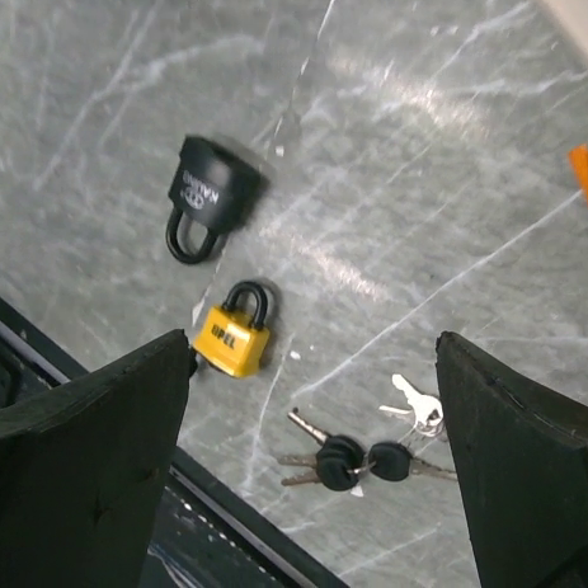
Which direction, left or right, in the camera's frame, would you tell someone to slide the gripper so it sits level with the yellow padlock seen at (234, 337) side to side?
Left

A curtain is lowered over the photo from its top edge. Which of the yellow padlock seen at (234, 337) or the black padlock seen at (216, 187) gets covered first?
The black padlock

